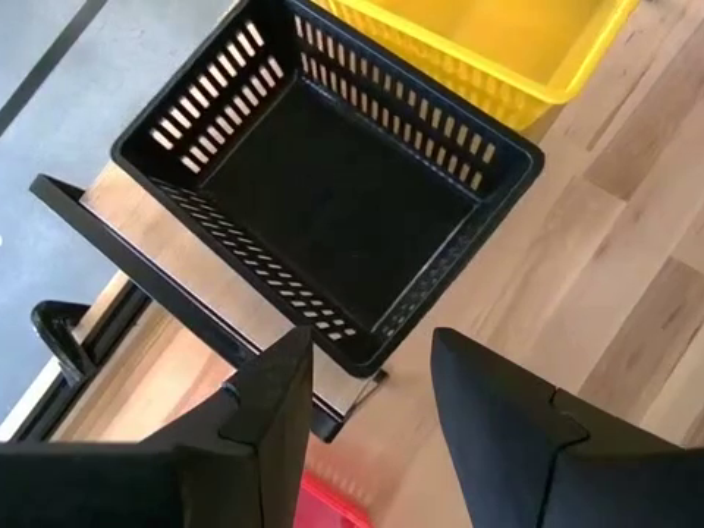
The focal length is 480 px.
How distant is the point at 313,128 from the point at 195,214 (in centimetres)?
8.5

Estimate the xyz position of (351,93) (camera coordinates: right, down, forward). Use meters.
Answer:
(-0.001, -0.088, 0.246)

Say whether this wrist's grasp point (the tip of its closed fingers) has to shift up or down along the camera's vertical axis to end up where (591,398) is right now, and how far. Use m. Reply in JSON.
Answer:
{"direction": "down", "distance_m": 0.077}

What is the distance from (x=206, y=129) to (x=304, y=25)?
0.07 metres

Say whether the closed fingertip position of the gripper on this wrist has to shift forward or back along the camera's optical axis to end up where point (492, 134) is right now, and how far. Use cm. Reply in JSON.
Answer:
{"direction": "forward", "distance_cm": 8.4}

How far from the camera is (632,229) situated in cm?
36.6

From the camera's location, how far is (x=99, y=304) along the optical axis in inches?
15.87

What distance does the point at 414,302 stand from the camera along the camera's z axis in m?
0.20

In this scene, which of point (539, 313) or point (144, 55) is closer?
point (539, 313)

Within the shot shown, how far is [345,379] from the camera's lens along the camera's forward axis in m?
0.22

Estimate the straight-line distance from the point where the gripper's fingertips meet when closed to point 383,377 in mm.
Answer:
266

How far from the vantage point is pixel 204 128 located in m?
0.24

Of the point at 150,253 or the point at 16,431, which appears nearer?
the point at 150,253

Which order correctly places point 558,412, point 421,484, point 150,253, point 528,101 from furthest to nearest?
1. point 421,484
2. point 150,253
3. point 528,101
4. point 558,412

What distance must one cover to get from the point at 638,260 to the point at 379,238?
0.24 m

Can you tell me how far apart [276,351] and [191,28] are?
5.386ft

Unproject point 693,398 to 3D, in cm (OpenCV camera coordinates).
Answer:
(24.0, 9.4, 33.7)

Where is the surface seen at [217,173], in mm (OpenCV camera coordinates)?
(-74, -50, 260)

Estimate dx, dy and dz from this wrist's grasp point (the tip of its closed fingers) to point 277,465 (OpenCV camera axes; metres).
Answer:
(-0.017, 0.008, -0.044)

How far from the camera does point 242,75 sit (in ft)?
0.79

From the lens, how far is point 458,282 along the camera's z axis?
1.233 feet

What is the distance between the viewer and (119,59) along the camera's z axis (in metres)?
1.48

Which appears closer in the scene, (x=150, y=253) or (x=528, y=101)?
(x=528, y=101)

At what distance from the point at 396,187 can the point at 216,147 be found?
0.10m

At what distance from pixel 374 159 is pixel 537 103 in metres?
0.08

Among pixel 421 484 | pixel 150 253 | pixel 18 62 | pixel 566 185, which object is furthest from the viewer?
pixel 18 62

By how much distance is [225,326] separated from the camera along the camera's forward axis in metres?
0.23
